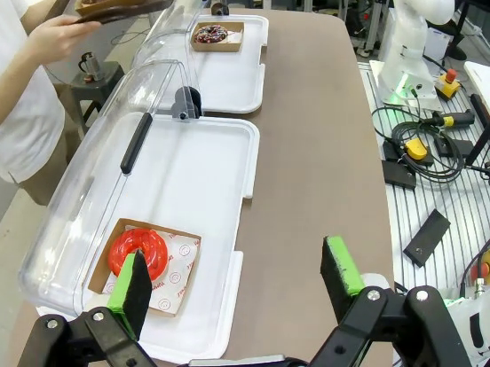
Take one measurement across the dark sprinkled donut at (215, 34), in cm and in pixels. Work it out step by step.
Physical size ≈ 8.6 cm
Edge pixels: (196, 34), (227, 34)
Size in pixels = 227 − 196 = 31 px
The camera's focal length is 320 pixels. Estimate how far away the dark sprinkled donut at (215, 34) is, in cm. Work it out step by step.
Distance from the camera = focal length × physical size / size in pixels = 320 × 8.6 / 31 = 88.8 cm
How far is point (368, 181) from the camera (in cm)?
55.0
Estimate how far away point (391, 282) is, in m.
0.426
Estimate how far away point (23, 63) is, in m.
0.492
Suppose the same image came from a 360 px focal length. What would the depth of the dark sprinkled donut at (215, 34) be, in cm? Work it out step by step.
Distance from the camera = focal length × physical size / size in pixels = 360 × 8.6 / 31 = 99.9 cm
